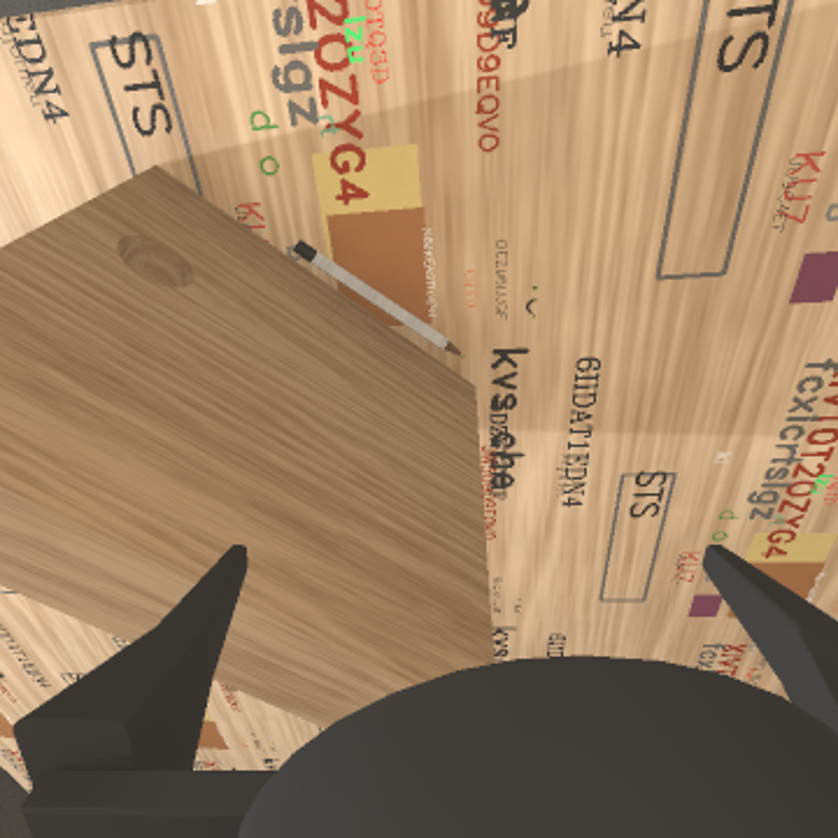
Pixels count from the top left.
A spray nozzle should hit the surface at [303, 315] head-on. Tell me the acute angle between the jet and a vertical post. Approx. 90 degrees.
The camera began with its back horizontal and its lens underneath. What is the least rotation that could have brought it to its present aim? Approx. 36 degrees.
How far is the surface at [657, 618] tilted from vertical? Approx. 90 degrees.
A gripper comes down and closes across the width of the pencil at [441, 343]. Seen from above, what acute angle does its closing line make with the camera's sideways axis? Approx. 58 degrees.
